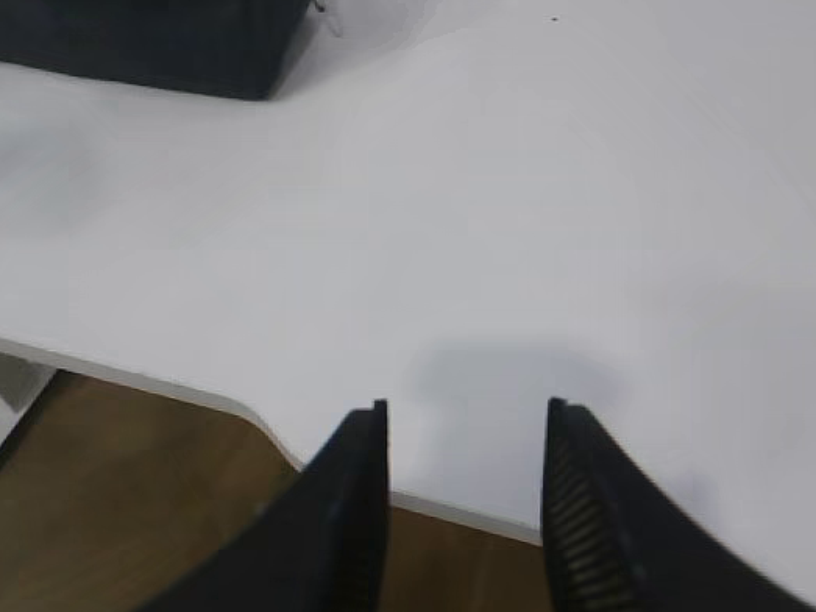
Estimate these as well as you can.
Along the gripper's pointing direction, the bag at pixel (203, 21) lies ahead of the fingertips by 42.0 centimetres.
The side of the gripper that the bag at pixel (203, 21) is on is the left.
